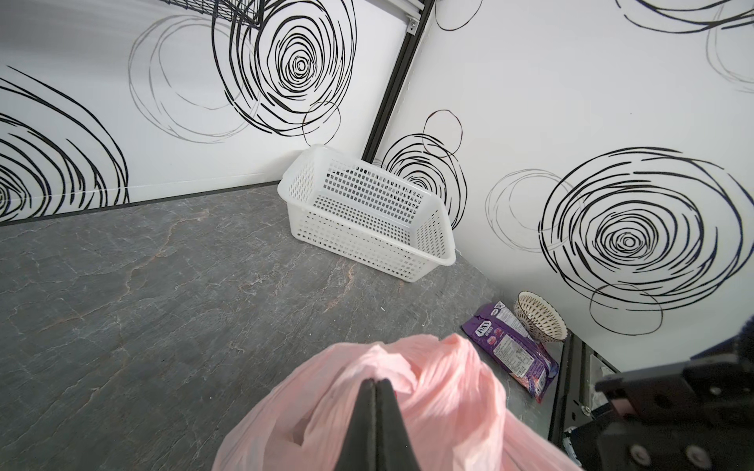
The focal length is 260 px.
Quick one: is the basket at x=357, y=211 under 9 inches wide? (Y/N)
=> N
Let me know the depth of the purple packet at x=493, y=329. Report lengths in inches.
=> 20.6 inches
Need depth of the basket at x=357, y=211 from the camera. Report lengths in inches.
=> 26.8 inches
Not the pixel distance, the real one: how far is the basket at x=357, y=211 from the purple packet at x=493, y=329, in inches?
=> 15.6 inches
